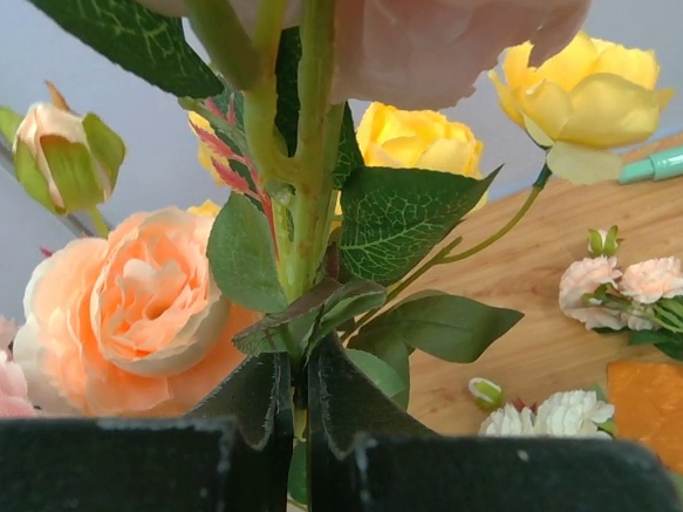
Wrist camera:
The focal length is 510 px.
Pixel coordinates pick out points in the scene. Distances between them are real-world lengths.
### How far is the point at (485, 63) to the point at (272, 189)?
4 cm.

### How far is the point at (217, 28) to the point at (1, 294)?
48 cm.

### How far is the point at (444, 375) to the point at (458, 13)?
52 cm.

